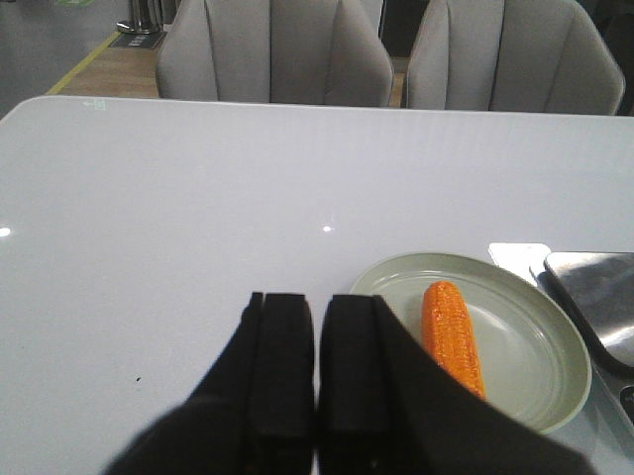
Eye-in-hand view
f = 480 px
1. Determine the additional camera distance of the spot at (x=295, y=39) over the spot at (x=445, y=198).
About 437 millimeters
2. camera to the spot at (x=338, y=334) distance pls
About 98 millimeters
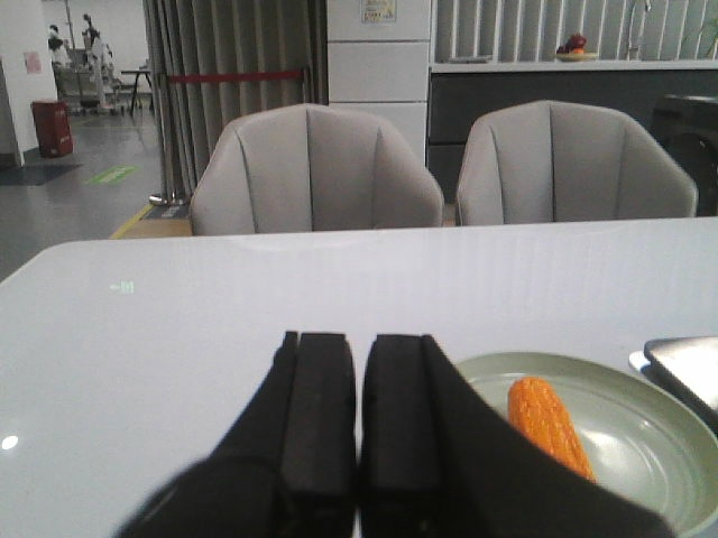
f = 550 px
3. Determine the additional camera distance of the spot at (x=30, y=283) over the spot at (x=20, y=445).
About 271 millimeters
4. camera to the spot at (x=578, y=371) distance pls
About 450 millimeters
